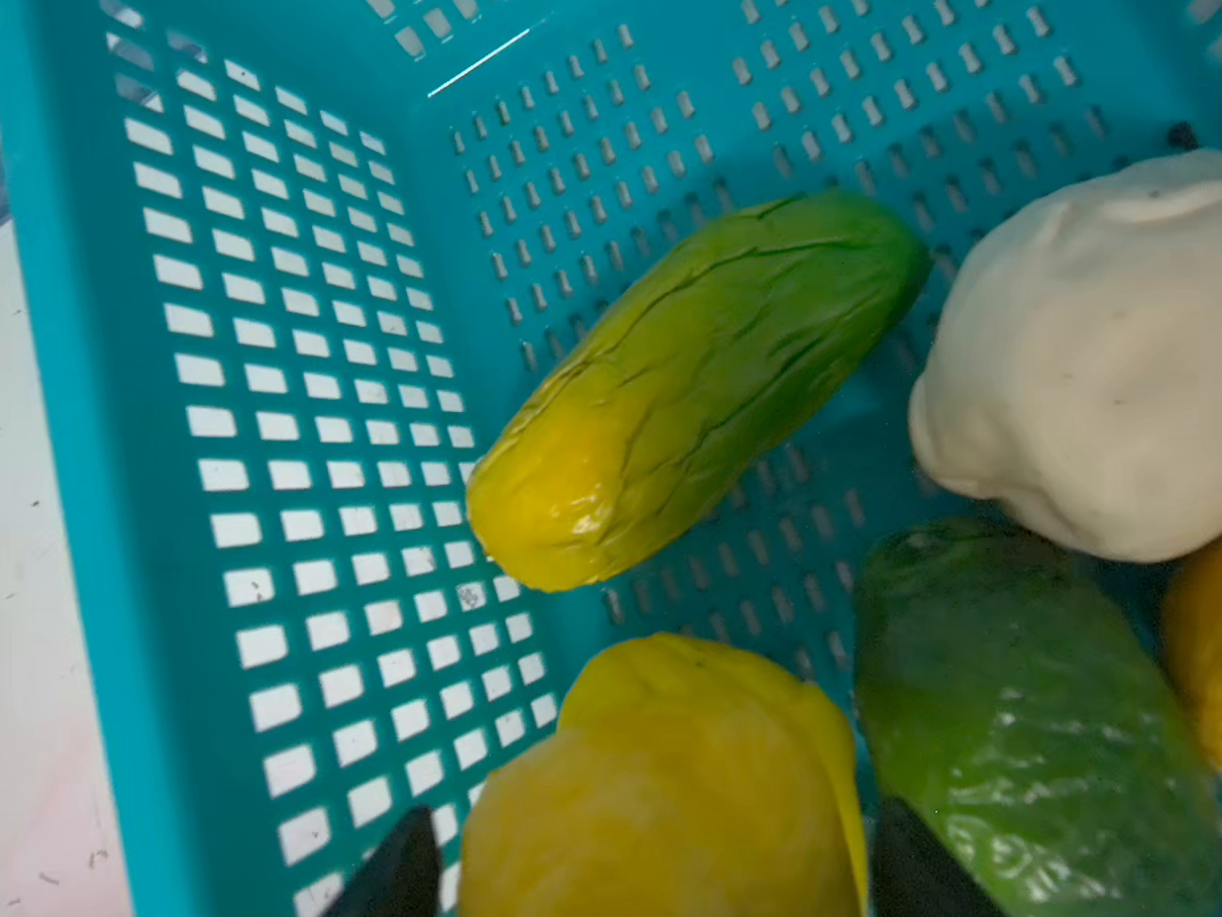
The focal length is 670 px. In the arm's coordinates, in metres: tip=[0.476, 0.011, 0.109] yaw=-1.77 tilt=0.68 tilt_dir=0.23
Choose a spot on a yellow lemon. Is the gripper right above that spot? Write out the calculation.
Yellow lemon: at (657, 884)
Spot straight below the gripper: (636, 835)
Offset right in the image ~ 0.008 m
Offset up in the image ~ 0.001 m
Image right, in the arm's axes = (cos(yaw), sin(yaw)) = (cos(-1.77), sin(-1.77)) = (-0.198, -0.980)
Image up, in the arm's axes = (-sin(yaw), cos(yaw)) = (0.980, -0.198)
Move = offset right * image right + offset up * image up = 0.008 * (-0.198, -0.980) + 0.001 * (0.980, -0.198) = (-0.001, -0.008) m
New position = tip + move = (0.476, 0.011) + (-0.001, -0.008) = (0.475, 0.003) m
Distance to move = sqrt((-0.001)**2 + (-0.008)**2) = 0.008 m
Lined up (within 0.02 m)? 0.008 < 0.02, so yes
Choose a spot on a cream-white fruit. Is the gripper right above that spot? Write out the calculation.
Cream-white fruit: at (1150, 350)
Spot straight below the gripper: (636, 835)
Offset right in the image ~ 0.077 m
Offset up in the image ~ 0.067 m
Image right, in the arm's axes = (cos(yaw), sin(yaw)) = (cos(-1.77), sin(-1.77)) = (-0.198, -0.980)
Image up, in the arm's axes = (-sin(yaw), cos(yaw)) = (0.980, -0.198)
Move = offset right * image right + offset up * image up = 0.077 * (-0.198, -0.980) + 0.067 * (0.980, -0.198) = (0.050, -0.089) m
New position = tip + move = (0.476, 0.011) + (0.050, -0.089) = (0.526, -0.078) m
Distance to move = sqrt(0.050**2 + (-0.089)**2) = 0.102 m
Lined up (within 0.02 m)? 0.102 >= 0.02, so no
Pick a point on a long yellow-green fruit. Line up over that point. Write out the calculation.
Long yellow-green fruit: at (696, 389)
Spot straight below the gripper: (636, 835)
Offset right in the image ~ 0.000 m
Offset up in the image ~ 0.068 m
Image right, in the arm's axes = (cos(yaw), sin(yaw)) = (cos(-1.77), sin(-1.77)) = (-0.198, -0.980)
Image up, in the arm's axes = (-sin(yaw), cos(yaw)) = (0.980, -0.198)
Move = offset right * image right + offset up * image up = 0.000 * (-0.198, -0.980) + 0.068 * (0.980, -0.198) = (0.067, -0.013) m
New position = tip + move = (0.476, 0.011) + (0.067, -0.013) = (0.543, -0.002) m
Distance to move = sqrt(0.067**2 + (-0.013)**2) = 0.068 m
Lined up to begin with (within 0.02 m)? 0.068 >= 0.02, so no
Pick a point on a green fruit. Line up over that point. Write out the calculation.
Green fruit: at (1026, 761)
Spot straight below the gripper: (636, 835)
Offset right in the image ~ 0.057 m
Offset up in the image ~ 0.004 m
Image right, in the arm's axes = (cos(yaw), sin(yaw)) = (cos(-1.77), sin(-1.77)) = (-0.198, -0.980)
Image up, in the arm's axes = (-sin(yaw), cos(yaw)) = (0.980, -0.198)
Move = offset right * image right + offset up * image up = 0.057 * (-0.198, -0.980) + 0.004 * (0.980, -0.198) = (-0.007, -0.057) m
New position = tip + move = (0.476, 0.011) + (-0.007, -0.057) = (0.469, -0.046) m
Distance to move = sqrt((-0.007)**2 + (-0.057)**2) = 0.057 m
Lined up to begin with (within 0.02 m)? 0.057 >= 0.02, so no
